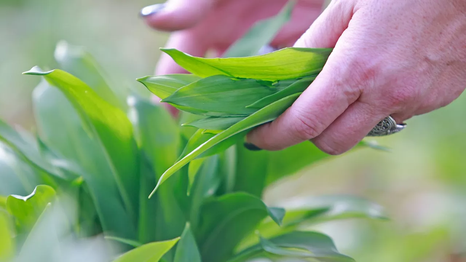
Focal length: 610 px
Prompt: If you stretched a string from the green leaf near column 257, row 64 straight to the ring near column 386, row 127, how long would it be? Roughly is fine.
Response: 8 cm

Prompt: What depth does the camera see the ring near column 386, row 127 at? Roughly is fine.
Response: 32 cm

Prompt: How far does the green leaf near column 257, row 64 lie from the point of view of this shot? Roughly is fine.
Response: 29 cm

